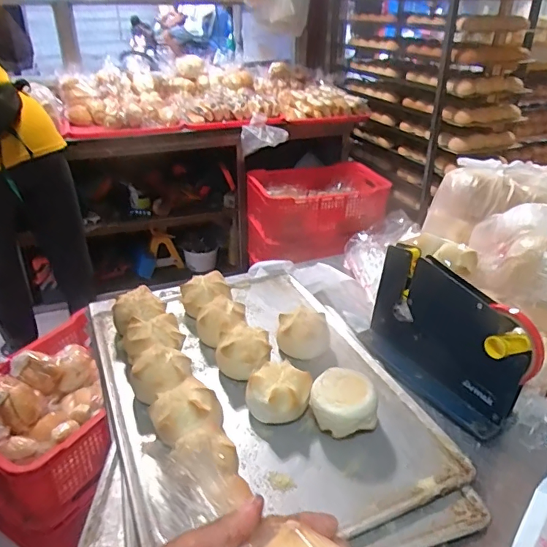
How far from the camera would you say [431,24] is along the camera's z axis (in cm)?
177.1

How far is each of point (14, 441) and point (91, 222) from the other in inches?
41.47

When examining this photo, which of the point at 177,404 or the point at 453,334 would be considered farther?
the point at 453,334

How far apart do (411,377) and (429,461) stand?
134 mm

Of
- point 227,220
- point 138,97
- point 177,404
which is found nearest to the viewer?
point 177,404

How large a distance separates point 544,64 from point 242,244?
152.1 centimetres

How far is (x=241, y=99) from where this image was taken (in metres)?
1.84

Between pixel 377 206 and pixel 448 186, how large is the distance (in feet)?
3.13

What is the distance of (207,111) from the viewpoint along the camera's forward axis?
1.75 metres

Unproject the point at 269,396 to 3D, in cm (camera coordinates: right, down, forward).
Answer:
(-0.4, 13.6, 52.7)

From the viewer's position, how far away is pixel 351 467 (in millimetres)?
499

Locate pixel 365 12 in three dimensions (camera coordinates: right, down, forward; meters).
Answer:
(0.390, -1.101, 2.007)

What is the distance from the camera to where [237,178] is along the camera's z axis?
1949 millimetres

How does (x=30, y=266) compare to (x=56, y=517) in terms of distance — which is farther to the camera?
(x=30, y=266)

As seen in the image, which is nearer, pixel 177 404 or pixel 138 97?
pixel 177 404

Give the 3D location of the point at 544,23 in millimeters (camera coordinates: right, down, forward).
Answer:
(1099, -1012, 1926)

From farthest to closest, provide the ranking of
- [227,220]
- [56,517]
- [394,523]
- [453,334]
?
[227,220] → [56,517] → [453,334] → [394,523]

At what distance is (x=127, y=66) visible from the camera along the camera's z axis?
190.4 cm

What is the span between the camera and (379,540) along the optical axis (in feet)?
1.42

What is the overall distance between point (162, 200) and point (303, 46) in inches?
38.89

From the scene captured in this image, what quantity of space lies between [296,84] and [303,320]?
68.91 inches

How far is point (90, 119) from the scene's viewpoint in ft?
5.64

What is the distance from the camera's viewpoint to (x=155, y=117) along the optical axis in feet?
5.49
